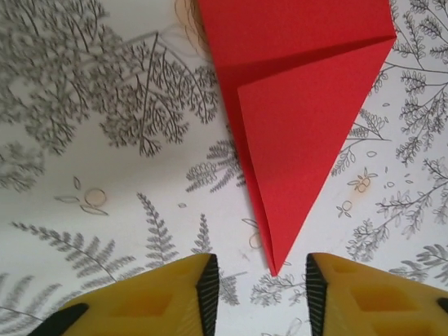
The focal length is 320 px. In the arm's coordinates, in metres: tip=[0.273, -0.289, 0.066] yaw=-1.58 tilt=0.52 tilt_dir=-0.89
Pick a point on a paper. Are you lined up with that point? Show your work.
Paper: pixel (295, 100)
Going straight down, the gripper lands at: (213, 215)
Error right in the picture ≈ 0.039 m
Error up in the picture ≈ 0.050 m
Picture right, in the arm's axes = (cos(yaw), sin(yaw)) = (cos(-1.58), sin(-1.58)) = (-0.009, -1.000)
Picture up, in the arm's axes = (-sin(yaw), cos(yaw)) = (1.000, -0.009)
Move = error right × picture right + error up × picture up = 0.039 × (-0.009, -1.000) + 0.050 × (1.000, -0.009) = (0.050, -0.039) m
Target = tip + move = (0.273, -0.289) + (0.050, -0.039) = (0.323, -0.328) m
Distance to move = √(0.050² + (-0.039)²) = 0.063 m
Lined up (within 0.02 m)? 0.063 ≥ 0.02, so no
